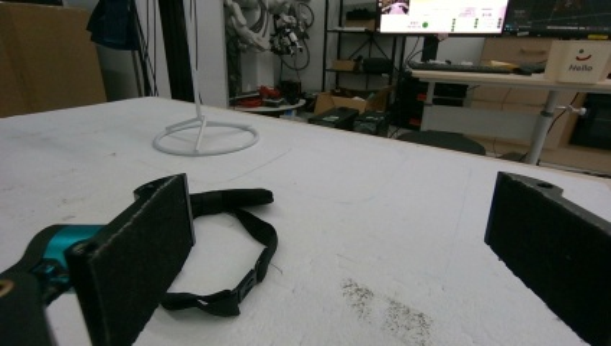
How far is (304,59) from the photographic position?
334.2 centimetres

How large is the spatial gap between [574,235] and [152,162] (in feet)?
1.201

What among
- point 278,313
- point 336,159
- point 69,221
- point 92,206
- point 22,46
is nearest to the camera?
point 278,313

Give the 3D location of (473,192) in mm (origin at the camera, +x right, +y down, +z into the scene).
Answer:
(160, 19, 297)

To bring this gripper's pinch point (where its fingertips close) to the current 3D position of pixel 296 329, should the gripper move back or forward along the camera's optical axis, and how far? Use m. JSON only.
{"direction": "forward", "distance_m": 0.043}

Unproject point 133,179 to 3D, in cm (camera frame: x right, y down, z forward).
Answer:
(-17.0, 0.7, 30.7)

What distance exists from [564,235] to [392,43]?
3100 millimetres

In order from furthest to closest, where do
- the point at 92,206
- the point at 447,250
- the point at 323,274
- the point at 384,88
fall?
1. the point at 384,88
2. the point at 92,206
3. the point at 447,250
4. the point at 323,274

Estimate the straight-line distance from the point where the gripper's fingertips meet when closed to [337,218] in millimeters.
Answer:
143

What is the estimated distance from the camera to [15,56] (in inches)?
53.83

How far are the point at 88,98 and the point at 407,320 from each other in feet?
6.554

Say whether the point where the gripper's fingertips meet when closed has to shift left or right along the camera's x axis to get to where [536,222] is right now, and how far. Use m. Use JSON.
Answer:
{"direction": "right", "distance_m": 0.045}

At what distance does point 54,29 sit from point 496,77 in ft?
6.543

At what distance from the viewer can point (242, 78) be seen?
3.023 metres

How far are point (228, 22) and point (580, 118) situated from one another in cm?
258.6

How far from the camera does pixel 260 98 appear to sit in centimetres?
299.1

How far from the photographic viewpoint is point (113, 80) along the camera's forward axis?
1.977 m

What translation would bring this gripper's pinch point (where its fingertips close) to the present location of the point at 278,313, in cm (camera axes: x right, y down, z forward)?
(-2.3, 6.7, 5.1)

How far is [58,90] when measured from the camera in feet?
5.032

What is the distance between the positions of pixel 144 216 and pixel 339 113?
72.40 inches

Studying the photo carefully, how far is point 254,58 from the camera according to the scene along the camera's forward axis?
2930 millimetres

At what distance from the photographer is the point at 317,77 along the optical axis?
335.5 centimetres

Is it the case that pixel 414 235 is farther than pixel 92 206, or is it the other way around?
pixel 92 206

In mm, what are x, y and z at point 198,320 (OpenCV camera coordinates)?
(-55, 75, 158)

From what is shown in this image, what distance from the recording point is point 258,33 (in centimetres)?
272.2

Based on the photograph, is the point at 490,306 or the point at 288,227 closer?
the point at 490,306

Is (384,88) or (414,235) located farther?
(384,88)
